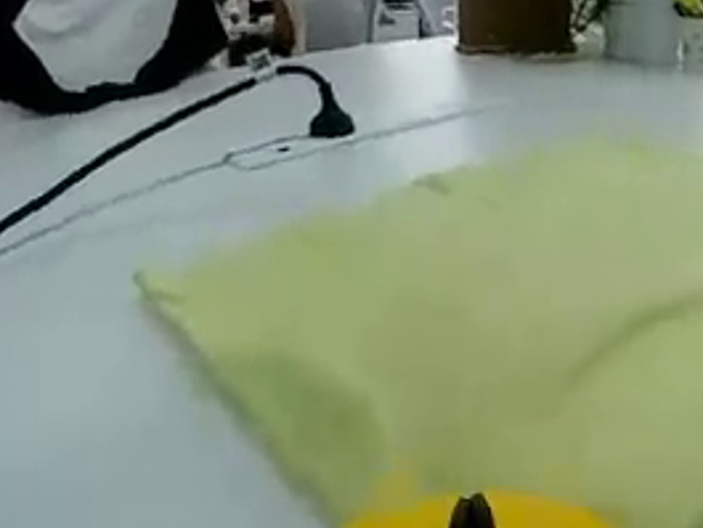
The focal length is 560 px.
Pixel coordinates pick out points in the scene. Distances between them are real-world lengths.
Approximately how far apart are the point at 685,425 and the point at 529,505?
6.3cm

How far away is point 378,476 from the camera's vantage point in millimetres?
130

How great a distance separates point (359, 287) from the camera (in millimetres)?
214

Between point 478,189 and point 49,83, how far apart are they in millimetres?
793

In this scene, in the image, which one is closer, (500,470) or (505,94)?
(500,470)

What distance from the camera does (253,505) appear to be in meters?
0.134

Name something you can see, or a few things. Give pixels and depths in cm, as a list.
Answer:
- yellow garment (539,317): 17.7 cm

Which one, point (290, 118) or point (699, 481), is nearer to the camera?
point (699, 481)

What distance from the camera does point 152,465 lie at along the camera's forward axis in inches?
5.82

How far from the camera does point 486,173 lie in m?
0.314

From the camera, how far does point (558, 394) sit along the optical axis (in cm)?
14.3

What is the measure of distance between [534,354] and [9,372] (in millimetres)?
199

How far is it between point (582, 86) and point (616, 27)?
30.0cm

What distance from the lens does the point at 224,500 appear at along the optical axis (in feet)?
0.445

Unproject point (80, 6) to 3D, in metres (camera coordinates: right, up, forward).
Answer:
(-0.510, 0.439, 0.839)

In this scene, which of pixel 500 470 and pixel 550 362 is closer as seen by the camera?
pixel 500 470

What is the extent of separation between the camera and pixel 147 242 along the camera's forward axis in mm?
289

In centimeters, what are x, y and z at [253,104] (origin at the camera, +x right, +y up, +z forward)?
(-11.5, 17.5, 60.2)
